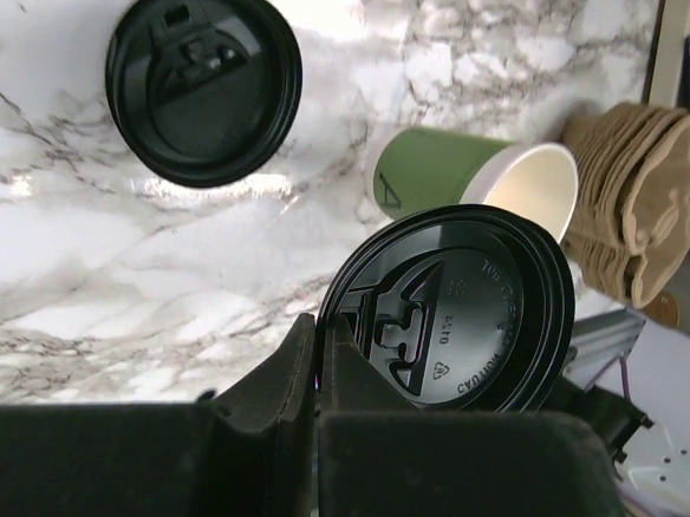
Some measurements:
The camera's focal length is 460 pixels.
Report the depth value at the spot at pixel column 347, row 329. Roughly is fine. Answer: Approximately 124 millimetres.
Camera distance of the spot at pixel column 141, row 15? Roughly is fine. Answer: Approximately 176 millimetres.
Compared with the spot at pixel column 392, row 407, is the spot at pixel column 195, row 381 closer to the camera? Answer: Nope.
